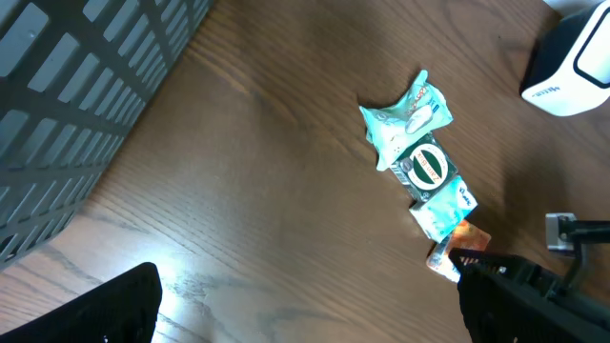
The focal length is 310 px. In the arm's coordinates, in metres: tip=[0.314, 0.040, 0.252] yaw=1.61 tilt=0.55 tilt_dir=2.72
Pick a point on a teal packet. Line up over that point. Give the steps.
Teal packet: at (398, 123)
Spot straight below the gripper: (244, 209)
Gap right in the picture ≈ 0.167 m
Gap up in the picture ≈ 0.099 m
Picture right, in the arm's axes = (cos(yaw), sin(yaw)) = (cos(1.61), sin(1.61)) = (-0.039, 0.999)
Picture up, in the arm's axes = (-sin(yaw), cos(yaw)) = (-0.999, -0.039)
Move = gap right * picture right + gap up * picture up = 0.167 * (-0.039, 0.999) + 0.099 * (-0.999, -0.039) = (-0.105, 0.163) m
New position = tip + move = (0.314, 0.040) + (-0.105, 0.163) = (0.209, 0.203) m
Distance to move = sqrt((-0.105)^2 + 0.163^2) = 0.194 m
Already lined up (within 0.02 m)? 0.194 >= 0.02, so no
